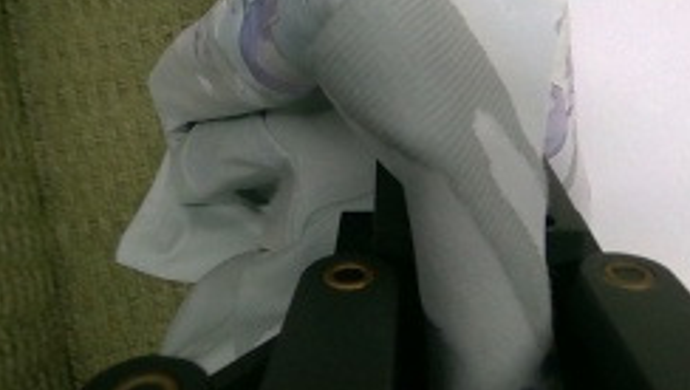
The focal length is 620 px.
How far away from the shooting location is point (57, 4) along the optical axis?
35.6 cm

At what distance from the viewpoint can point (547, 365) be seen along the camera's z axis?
76 millimetres

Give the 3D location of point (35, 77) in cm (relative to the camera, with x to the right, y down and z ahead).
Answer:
(-17.6, -6.7, 35.7)

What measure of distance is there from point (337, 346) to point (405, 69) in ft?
0.104

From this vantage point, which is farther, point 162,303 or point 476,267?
point 162,303

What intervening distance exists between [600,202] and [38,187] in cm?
32.6

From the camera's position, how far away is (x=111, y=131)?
0.358 metres

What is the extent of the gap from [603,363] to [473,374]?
16 mm

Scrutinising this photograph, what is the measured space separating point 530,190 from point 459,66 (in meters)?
0.018

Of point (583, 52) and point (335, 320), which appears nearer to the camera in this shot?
point (335, 320)

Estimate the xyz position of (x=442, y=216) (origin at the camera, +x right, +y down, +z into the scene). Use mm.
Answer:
(12, 2, 74)

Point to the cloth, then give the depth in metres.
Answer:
[414,131], 0.072 metres

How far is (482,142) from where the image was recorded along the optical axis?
72 millimetres

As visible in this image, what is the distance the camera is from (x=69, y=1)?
356 mm

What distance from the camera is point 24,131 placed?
351 mm

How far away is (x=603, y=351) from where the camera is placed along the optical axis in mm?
66

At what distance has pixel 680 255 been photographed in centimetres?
36.2
